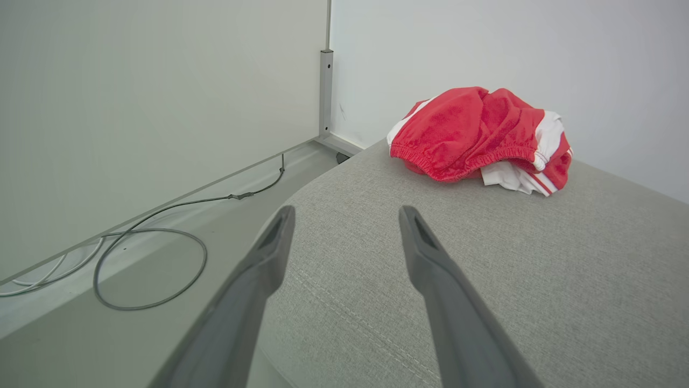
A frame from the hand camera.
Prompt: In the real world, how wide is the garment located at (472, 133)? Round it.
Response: 11 cm

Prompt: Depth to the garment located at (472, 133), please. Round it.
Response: 30 cm

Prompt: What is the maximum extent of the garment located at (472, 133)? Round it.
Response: 20 cm

